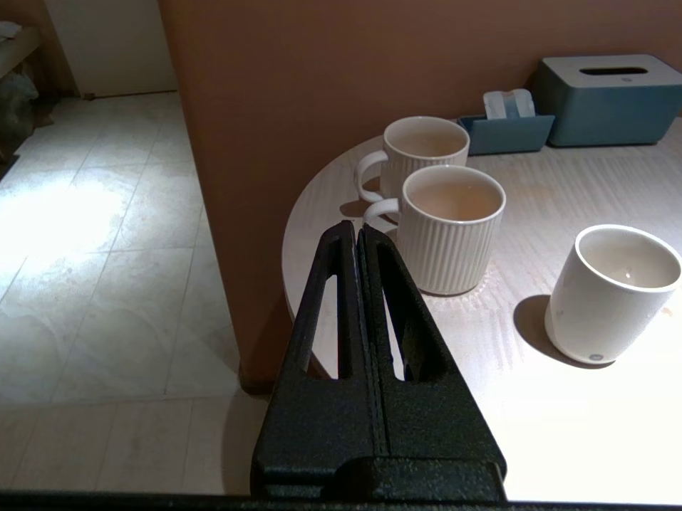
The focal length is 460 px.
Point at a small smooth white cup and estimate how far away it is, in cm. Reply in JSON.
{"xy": [613, 293], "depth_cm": 32.9}
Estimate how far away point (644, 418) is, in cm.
35.2
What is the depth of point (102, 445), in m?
1.073
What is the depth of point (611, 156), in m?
0.633
